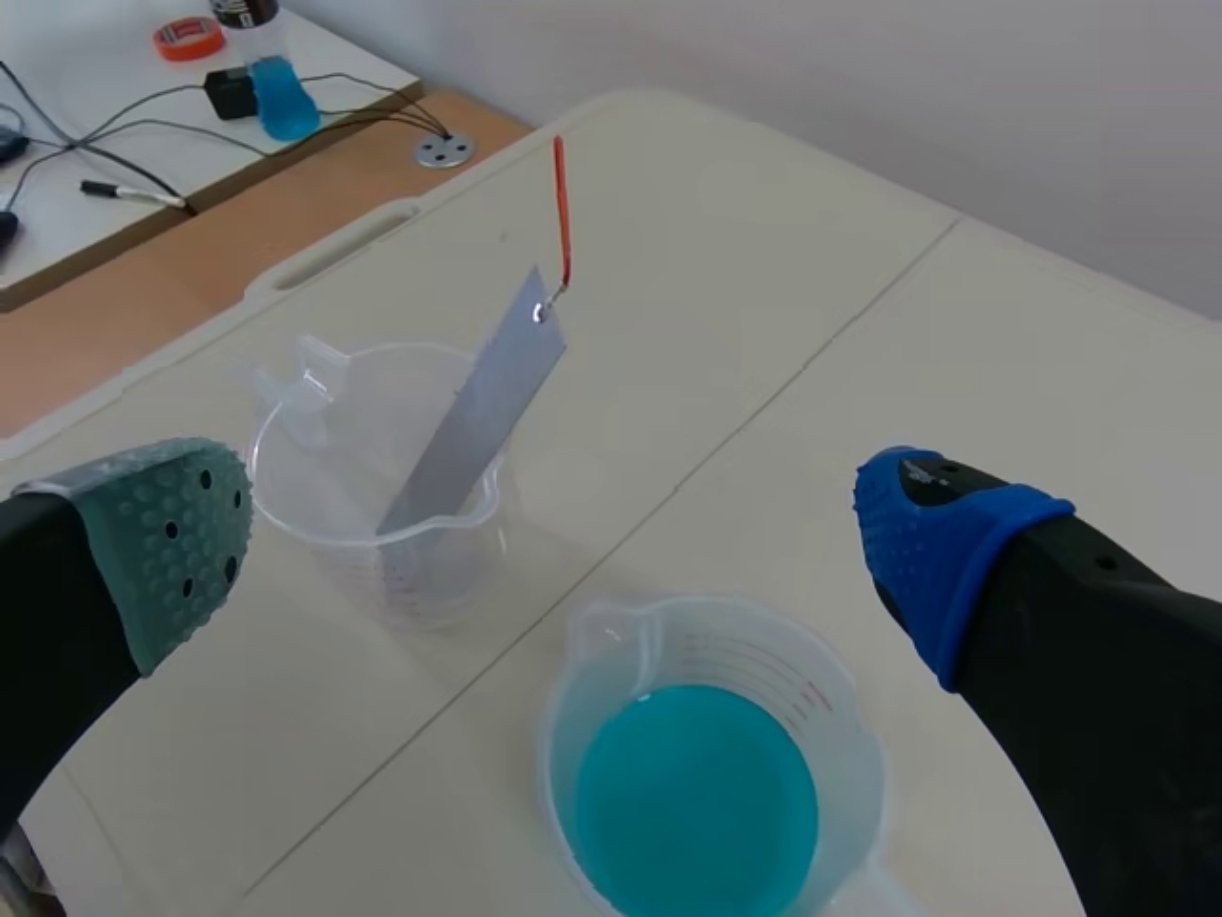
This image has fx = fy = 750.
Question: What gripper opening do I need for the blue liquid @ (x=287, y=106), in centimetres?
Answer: Close to 5.8 centimetres.

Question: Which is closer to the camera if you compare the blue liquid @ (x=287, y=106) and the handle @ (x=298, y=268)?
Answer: The handle is in front.

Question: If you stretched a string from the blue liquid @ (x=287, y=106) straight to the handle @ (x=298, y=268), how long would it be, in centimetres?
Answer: 57.7 centimetres

